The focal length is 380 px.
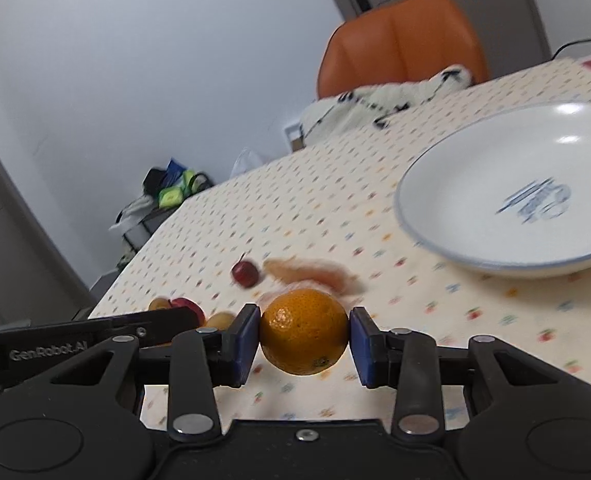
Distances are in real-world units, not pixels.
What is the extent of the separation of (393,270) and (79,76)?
7.667 ft

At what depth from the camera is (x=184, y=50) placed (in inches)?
67.91

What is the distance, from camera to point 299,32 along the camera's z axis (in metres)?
1.594

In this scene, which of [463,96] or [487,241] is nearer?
[487,241]

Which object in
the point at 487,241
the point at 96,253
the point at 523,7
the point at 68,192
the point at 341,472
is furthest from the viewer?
the point at 96,253

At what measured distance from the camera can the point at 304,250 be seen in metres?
0.352

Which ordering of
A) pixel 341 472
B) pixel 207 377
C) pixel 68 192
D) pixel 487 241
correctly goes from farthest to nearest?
pixel 68 192 > pixel 487 241 > pixel 207 377 > pixel 341 472

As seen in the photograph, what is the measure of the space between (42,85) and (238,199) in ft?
7.478

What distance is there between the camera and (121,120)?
6.591ft

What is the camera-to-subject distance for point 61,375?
0.070 metres

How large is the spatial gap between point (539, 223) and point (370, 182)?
0.691ft

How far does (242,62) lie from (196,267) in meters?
1.572

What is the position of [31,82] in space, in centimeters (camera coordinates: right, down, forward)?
(-175.9, -101.2, 194.6)

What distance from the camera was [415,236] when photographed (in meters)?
0.219

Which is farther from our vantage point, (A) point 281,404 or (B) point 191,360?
(A) point 281,404

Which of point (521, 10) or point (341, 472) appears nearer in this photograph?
point (341, 472)

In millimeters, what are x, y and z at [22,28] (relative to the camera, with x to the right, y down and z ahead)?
(-1788, -1330, 1734)

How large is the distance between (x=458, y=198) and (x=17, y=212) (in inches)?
113.40

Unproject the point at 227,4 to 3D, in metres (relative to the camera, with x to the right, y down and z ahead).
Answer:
(-0.331, -1.112, 1.563)

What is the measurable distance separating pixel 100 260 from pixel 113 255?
0.552 feet

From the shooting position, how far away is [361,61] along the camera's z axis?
37.68 inches

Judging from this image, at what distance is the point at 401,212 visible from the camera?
249 mm

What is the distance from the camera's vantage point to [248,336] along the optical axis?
0.376ft
